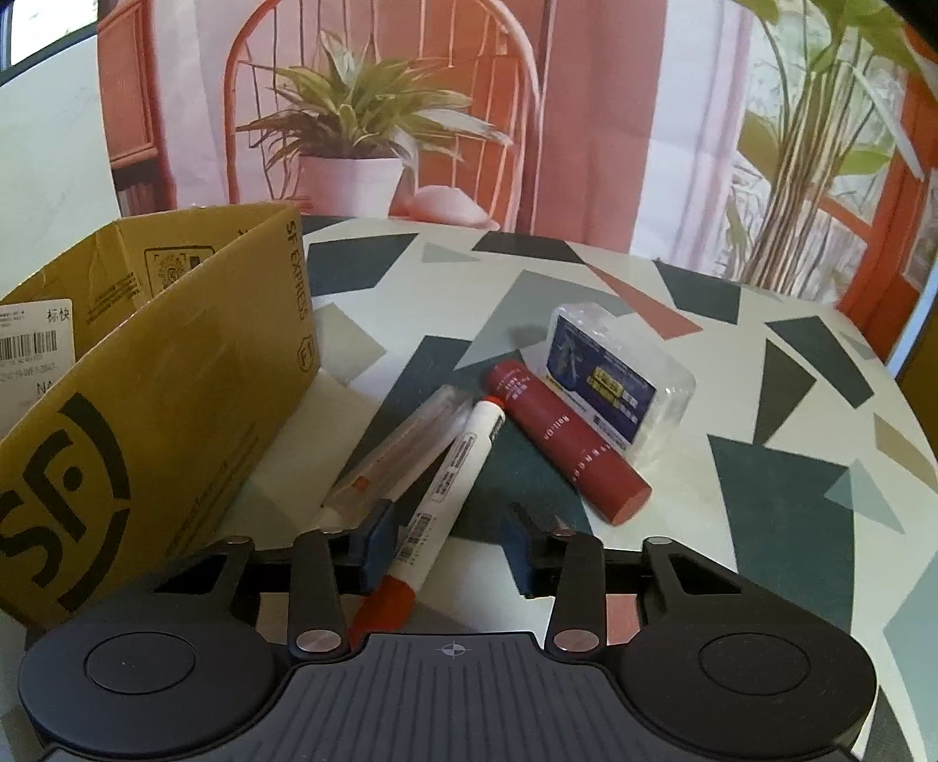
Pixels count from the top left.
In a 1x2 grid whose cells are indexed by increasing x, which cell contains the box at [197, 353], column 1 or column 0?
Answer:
column 0
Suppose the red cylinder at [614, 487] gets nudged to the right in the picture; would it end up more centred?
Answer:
no
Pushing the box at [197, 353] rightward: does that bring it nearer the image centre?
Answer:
yes
